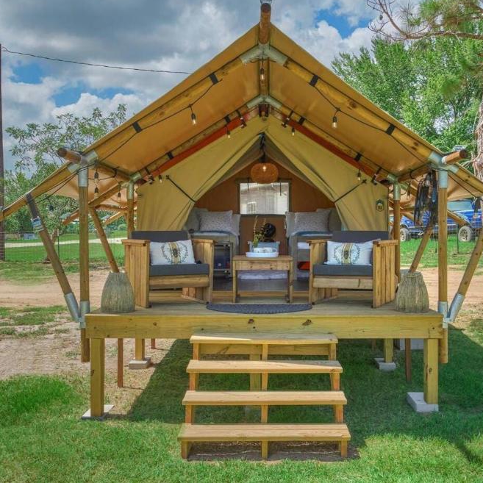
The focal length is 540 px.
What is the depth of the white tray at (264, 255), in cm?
569.1
